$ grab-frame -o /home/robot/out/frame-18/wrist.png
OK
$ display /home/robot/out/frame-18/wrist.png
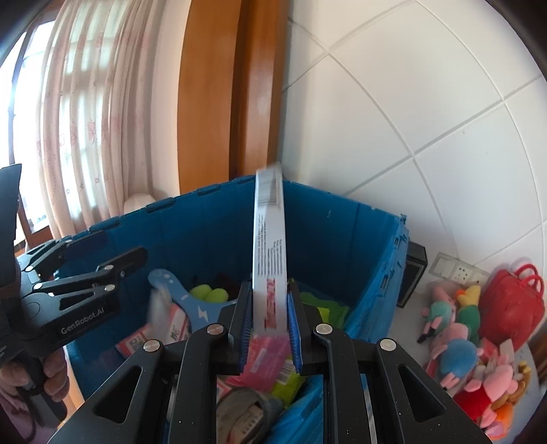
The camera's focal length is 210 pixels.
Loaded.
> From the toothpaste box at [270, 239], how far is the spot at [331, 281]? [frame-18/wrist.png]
496 millimeters
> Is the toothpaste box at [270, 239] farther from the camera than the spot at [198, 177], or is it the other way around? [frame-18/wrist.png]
the spot at [198, 177]
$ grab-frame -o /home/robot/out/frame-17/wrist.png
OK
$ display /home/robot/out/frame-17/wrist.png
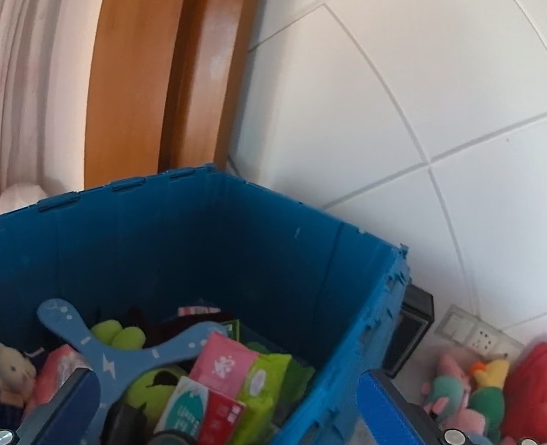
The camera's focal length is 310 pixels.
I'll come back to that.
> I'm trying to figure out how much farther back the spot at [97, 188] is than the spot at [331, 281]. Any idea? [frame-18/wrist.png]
327 millimeters
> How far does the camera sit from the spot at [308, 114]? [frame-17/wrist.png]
661 millimeters
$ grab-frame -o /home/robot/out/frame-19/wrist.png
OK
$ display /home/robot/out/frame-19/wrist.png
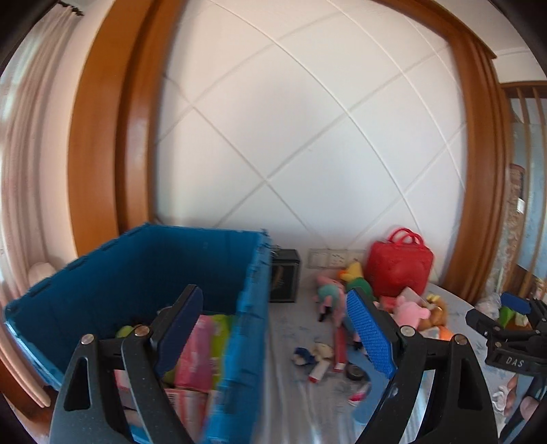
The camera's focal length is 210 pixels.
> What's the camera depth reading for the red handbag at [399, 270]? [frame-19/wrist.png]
695 millimeters
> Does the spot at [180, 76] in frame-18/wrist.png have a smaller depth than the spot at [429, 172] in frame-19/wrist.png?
yes
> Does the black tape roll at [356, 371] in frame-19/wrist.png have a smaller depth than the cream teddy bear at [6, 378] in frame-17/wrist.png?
no
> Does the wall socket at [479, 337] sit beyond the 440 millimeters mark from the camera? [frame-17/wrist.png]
yes
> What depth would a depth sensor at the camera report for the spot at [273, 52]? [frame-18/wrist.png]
457 millimeters
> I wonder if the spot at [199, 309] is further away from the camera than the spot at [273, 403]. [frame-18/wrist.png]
yes
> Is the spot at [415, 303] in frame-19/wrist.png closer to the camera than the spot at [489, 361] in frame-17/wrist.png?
yes
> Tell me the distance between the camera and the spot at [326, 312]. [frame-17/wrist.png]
551 millimeters
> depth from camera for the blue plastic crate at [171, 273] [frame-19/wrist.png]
635 millimeters
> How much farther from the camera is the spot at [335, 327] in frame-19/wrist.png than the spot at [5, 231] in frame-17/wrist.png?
360 millimeters
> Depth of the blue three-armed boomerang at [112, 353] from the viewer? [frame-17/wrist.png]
311 millimeters
